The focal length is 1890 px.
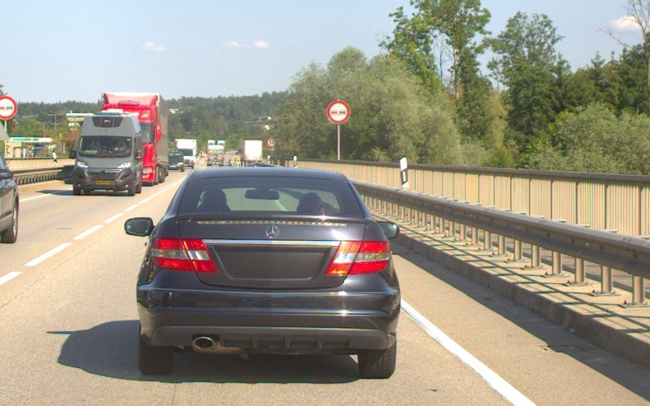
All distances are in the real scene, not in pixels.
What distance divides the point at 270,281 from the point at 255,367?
1.69ft

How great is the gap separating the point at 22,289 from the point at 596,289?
247 inches

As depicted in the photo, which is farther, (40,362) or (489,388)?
(40,362)

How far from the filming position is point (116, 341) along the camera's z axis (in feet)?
50.8

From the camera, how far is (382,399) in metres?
12.2

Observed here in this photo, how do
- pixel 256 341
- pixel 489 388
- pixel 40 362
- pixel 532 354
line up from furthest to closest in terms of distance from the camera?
1. pixel 532 354
2. pixel 40 362
3. pixel 489 388
4. pixel 256 341

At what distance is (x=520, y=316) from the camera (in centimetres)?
1859

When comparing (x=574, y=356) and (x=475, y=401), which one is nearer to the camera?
(x=475, y=401)

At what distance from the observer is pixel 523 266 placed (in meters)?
24.0

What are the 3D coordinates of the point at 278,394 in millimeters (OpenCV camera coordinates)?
(-299, 1222, 12207)

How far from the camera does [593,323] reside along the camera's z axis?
16.0 metres

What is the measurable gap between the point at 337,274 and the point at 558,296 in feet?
26.7

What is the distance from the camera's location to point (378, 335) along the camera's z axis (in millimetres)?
11079

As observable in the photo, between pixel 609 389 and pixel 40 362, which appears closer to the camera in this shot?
pixel 609 389

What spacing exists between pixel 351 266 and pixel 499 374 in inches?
100

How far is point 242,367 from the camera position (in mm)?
11170

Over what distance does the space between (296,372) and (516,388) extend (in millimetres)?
2085

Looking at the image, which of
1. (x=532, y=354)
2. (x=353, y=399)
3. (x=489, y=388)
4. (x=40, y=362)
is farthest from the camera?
(x=532, y=354)

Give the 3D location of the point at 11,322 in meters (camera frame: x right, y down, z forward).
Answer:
(-2.82, 1.07, 16.93)

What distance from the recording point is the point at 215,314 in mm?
11091

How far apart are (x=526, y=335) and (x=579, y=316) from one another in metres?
0.49

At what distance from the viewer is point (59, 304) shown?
19270mm

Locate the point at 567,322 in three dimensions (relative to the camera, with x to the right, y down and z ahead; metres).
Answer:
(2.16, 1.06, 16.98)
